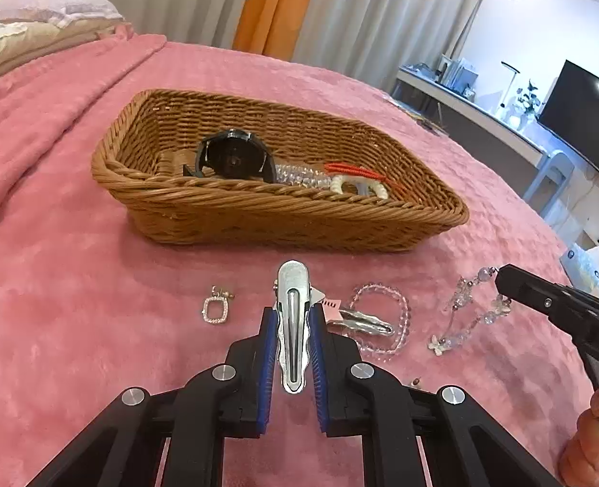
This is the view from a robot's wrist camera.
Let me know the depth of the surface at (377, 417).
It's about 6.1 cm away.
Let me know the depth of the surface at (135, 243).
It's about 17.0 cm away.
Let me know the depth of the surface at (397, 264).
It's about 24.2 cm away.
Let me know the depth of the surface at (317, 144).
It's about 32.5 cm away.
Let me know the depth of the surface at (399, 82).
It's about 202.7 cm away.
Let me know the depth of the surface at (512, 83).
It's about 147.4 cm away.
